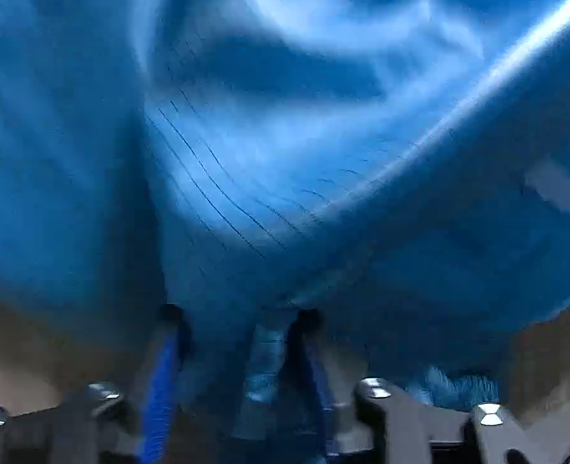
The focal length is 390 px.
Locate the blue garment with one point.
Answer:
(234, 88)

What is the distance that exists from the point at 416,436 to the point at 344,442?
0.014 m

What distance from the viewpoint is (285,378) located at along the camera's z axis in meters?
0.103

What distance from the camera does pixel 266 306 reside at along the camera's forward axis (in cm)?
10.1

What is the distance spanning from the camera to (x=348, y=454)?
2.63 inches

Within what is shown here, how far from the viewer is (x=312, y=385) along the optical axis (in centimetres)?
8.7

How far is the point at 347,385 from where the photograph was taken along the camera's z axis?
8.2cm

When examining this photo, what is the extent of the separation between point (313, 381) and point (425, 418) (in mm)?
27

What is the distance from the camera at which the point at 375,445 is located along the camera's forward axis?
0.067 metres

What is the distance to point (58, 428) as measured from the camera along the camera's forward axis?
6.0 centimetres

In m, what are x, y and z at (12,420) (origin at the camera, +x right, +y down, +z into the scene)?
(-0.057, 0.042, 0.062)

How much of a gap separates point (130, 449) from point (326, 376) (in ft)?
0.149

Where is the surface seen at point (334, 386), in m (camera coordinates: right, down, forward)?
(0.011, 0.034, 0.082)

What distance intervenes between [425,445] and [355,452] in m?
0.014

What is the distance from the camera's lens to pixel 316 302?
4.28 inches
